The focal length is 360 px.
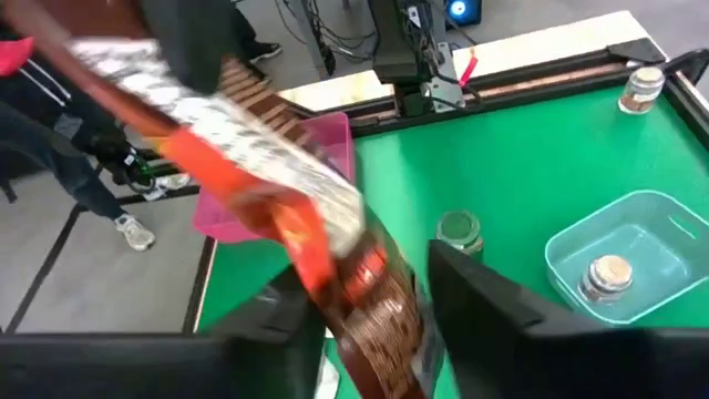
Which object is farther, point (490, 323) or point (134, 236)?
point (134, 236)

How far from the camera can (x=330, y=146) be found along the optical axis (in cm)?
63.7

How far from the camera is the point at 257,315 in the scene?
62 millimetres

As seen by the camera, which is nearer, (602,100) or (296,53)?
(602,100)

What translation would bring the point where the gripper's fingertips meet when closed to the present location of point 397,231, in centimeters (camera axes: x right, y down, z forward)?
(5.5, 3.2, 41.7)

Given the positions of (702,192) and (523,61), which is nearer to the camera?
(702,192)

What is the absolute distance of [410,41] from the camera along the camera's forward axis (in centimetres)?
51.0

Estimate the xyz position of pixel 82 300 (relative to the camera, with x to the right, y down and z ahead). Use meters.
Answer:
(-1.270, 0.493, 1.682)

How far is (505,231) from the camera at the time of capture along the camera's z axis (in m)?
0.481

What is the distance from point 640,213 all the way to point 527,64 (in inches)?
13.34

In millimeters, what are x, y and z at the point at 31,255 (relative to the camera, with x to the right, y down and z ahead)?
(-1775, 328, 1978)

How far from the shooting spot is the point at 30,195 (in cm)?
232.7

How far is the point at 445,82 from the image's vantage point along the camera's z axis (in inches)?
25.04

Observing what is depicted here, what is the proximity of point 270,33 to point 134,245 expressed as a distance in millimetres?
1617

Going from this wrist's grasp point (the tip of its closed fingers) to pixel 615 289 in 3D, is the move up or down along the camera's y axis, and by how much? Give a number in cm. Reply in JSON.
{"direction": "down", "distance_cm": 7.5}

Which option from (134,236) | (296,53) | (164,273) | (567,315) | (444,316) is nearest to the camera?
(567,315)

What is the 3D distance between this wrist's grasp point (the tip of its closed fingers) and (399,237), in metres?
0.416

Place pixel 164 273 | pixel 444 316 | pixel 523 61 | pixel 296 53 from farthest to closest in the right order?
pixel 296 53 → pixel 164 273 → pixel 523 61 → pixel 444 316

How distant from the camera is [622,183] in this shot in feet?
1.557

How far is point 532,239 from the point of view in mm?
464

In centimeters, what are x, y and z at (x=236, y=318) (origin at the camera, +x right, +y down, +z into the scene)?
(-2.0, 2.1, 6.1)

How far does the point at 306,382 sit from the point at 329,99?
2.294 feet

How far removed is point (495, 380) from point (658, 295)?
17.47 inches

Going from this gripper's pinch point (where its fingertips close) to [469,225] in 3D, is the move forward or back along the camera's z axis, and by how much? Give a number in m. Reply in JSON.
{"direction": "forward", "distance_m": 0.271}

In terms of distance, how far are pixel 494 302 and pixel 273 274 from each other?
503mm

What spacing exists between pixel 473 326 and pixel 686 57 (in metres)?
0.684

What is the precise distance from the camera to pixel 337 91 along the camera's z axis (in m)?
0.737
